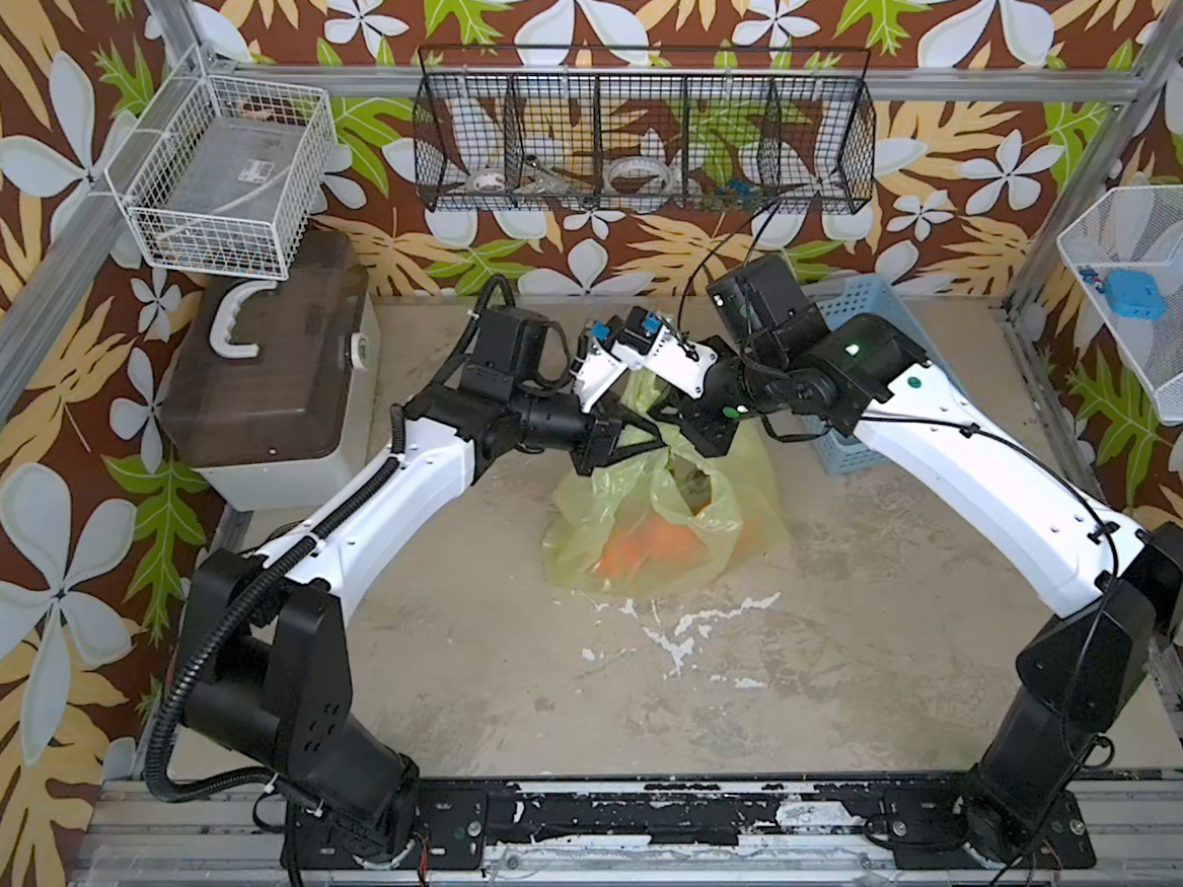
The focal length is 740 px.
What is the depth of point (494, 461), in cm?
64.7
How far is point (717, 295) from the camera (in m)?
0.601
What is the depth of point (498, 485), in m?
1.014
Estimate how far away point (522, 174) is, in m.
1.001
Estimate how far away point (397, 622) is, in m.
0.895
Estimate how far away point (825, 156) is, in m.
1.015
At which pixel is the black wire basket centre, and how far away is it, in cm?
(601, 131), 98.8 cm
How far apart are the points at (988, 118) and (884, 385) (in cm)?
68.5
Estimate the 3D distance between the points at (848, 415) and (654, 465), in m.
0.273
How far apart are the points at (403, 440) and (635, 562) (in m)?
0.365
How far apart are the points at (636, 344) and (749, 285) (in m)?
0.122
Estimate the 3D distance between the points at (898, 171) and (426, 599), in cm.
87.4
